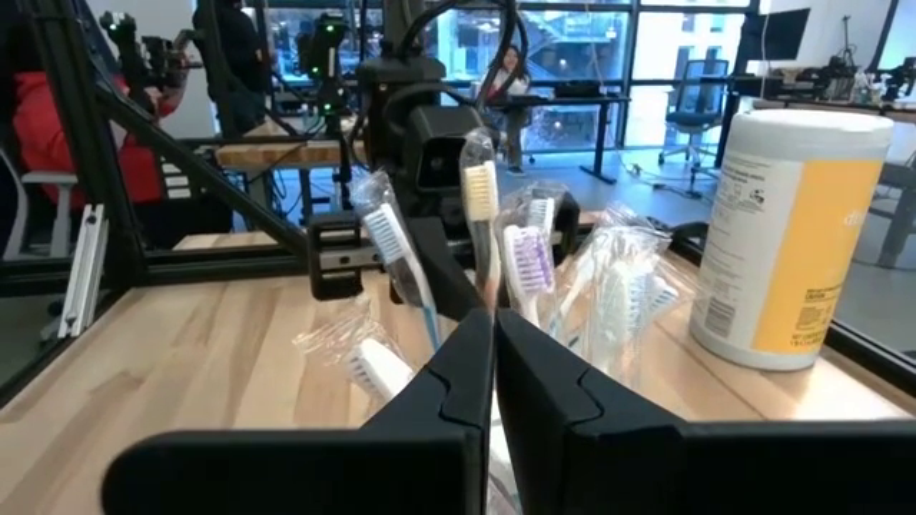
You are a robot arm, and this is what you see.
What's the span of the yellow label along its longest direction?

Looks like 6 inches.

Checking: how far is the yellow label from my camera right now?

It's roughly 14 inches from the lens.

The person — depth?

It's about 65 inches away.

